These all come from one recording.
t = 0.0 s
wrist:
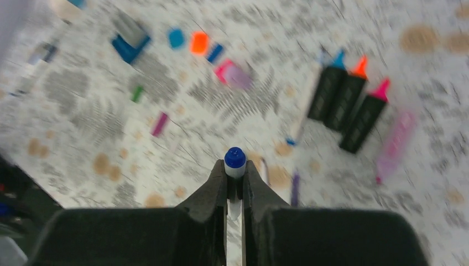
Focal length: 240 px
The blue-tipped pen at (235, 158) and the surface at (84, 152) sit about 0.46 m from each other.
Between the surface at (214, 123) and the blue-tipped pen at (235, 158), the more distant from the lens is the surface at (214, 123).
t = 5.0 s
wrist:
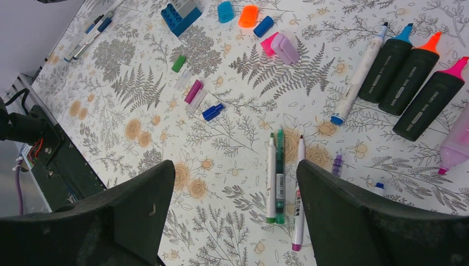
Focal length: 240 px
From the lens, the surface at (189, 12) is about 0.43 m away.
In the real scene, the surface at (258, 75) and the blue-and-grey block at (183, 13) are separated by 0.19 m, point to point.
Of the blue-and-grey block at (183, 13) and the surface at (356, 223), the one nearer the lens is the surface at (356, 223).
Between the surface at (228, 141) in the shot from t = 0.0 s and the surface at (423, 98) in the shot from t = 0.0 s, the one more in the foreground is the surface at (423, 98) in the shot from t = 0.0 s.
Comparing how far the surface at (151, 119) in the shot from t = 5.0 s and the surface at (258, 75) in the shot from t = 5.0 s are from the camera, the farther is the surface at (151, 119) in the shot from t = 5.0 s.
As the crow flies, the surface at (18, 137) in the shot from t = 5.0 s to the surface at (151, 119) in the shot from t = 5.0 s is 0.34 m.
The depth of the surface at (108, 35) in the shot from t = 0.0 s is 0.49 m.
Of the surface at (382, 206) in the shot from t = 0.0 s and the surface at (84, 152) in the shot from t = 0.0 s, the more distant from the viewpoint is the surface at (84, 152) in the shot from t = 0.0 s.
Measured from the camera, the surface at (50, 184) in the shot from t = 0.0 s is 0.48 m away.
